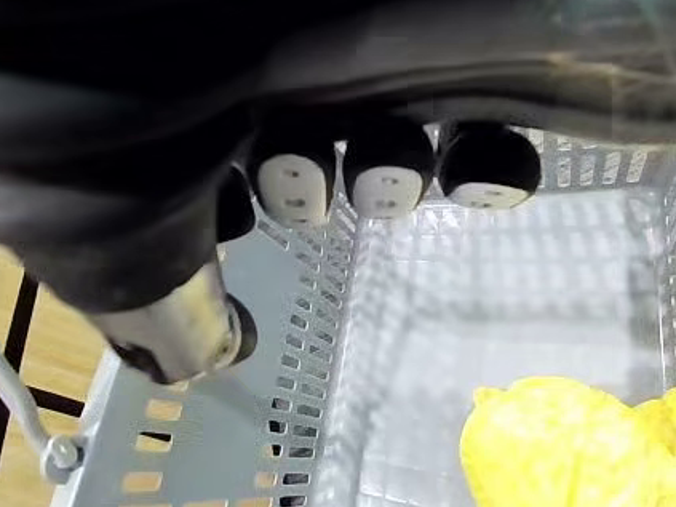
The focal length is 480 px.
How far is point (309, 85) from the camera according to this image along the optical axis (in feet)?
0.247

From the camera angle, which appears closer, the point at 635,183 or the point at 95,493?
the point at 95,493

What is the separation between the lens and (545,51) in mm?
69

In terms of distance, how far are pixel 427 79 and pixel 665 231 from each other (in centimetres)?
29.4

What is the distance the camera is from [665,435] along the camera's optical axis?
23.6 centimetres

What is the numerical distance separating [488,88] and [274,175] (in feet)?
0.134

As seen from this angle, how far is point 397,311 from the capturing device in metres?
0.363

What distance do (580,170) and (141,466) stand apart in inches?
11.98

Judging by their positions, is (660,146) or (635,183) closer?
(660,146)

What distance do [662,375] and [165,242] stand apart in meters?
0.307

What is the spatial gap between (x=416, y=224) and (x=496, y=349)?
4.26 inches

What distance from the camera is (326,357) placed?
13.81 inches

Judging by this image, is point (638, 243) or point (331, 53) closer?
point (331, 53)

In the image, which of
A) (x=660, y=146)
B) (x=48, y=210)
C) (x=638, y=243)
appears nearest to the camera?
(x=48, y=210)

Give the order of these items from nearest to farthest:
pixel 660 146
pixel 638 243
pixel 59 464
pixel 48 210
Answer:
pixel 48 210 < pixel 660 146 < pixel 59 464 < pixel 638 243

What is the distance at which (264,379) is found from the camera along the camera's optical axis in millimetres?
291

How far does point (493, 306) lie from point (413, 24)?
294 millimetres

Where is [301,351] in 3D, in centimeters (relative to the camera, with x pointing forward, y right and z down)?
(32.6, -2.5, 6.5)

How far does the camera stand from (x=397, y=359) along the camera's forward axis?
35.1 cm

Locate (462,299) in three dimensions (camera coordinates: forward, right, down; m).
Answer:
(0.348, 0.086, 0.032)

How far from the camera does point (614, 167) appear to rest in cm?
31.4

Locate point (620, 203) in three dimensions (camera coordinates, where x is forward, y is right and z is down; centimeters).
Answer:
(33.0, 18.2, -3.3)

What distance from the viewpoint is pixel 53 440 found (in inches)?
7.19
